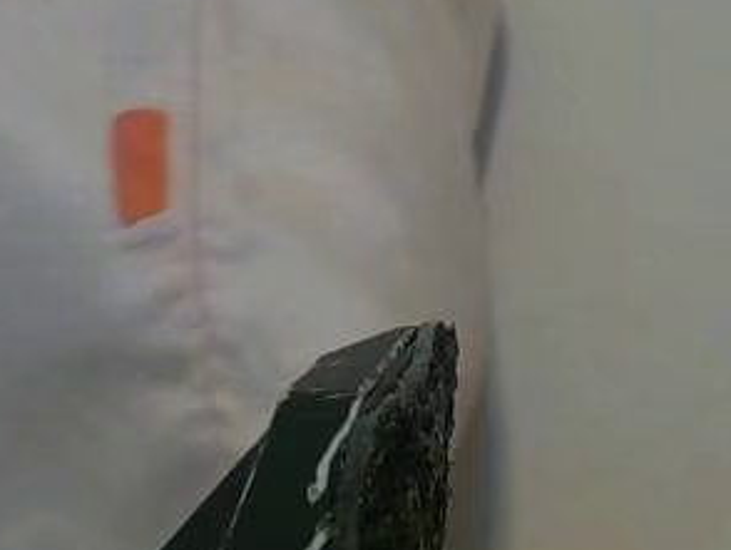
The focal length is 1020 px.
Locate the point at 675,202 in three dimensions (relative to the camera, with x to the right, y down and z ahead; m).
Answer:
(0.075, -0.017, 0.240)

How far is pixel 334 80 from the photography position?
0.524 feet

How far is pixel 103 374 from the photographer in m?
0.138

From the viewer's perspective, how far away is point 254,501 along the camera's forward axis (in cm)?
7.7

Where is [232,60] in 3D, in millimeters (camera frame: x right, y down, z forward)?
(-19, -31, 154)

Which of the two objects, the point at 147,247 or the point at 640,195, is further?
the point at 640,195

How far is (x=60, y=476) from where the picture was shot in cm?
14.2

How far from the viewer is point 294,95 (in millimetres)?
154

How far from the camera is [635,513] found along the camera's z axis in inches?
7.68

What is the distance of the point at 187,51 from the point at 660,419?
118mm

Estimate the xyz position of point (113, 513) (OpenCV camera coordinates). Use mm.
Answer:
(-32, 31, 140)

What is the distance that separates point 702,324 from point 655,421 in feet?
0.084

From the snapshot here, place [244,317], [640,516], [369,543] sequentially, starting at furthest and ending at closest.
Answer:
[640,516]
[244,317]
[369,543]

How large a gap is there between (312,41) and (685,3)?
16.4 centimetres

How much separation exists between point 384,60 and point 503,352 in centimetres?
9.0

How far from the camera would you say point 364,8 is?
0.579 ft

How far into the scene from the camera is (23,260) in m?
0.141

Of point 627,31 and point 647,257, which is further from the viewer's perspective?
point 627,31

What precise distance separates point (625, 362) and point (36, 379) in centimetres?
12.5

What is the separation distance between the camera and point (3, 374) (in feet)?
0.472

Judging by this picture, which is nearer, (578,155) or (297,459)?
(297,459)

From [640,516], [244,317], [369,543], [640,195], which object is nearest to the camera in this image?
[369,543]
